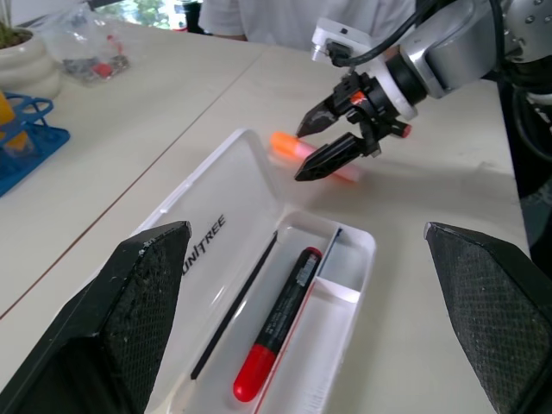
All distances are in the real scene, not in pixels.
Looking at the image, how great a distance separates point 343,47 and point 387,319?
0.738 ft

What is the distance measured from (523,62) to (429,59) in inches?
2.67

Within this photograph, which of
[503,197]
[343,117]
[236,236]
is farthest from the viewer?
[343,117]

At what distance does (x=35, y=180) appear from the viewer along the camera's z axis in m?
0.36

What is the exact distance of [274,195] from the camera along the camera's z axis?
0.30 meters

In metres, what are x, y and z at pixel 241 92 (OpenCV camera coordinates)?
(-0.049, -0.169, 0.496)

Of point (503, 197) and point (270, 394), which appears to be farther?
point (503, 197)

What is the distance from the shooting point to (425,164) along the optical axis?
38.8 cm

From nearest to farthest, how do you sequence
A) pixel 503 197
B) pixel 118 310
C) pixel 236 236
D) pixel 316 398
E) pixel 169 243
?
pixel 118 310, pixel 169 243, pixel 316 398, pixel 236 236, pixel 503 197

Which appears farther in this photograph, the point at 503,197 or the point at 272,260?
the point at 503,197

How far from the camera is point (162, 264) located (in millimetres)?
80

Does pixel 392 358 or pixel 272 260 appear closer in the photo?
pixel 392 358

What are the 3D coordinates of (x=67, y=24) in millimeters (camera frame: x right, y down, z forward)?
(-336, -297, 542)

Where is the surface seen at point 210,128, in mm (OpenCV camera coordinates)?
(-82, -101, 430)

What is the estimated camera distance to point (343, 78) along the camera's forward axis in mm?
315

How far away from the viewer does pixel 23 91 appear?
0.44 m

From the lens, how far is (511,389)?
6.5cm

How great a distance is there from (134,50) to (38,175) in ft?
1.08

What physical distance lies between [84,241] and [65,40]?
1.332ft

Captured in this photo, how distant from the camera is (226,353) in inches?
9.27

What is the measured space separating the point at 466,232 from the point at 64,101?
542mm

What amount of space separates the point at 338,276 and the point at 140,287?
229mm

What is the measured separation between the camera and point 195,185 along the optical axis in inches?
8.79
